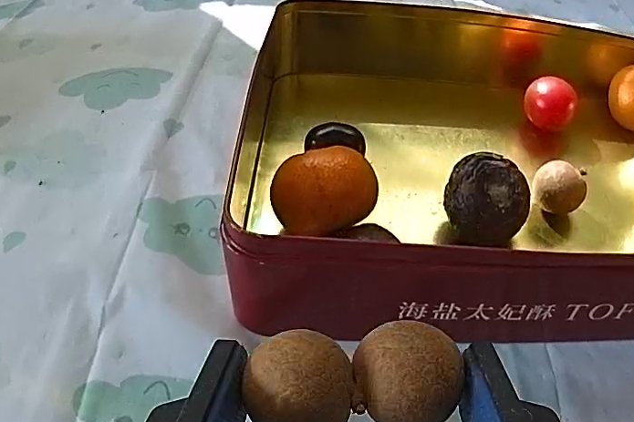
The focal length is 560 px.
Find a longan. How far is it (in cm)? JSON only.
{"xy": [559, 187], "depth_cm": 23.9}
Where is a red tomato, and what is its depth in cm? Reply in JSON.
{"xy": [550, 103], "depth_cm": 28.5}
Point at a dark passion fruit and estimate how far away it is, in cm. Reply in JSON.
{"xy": [486, 199], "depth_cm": 22.4}
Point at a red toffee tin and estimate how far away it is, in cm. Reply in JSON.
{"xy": [495, 303], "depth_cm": 18.4}
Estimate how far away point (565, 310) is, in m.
0.188
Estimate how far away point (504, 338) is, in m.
0.199
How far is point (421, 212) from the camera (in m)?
0.248
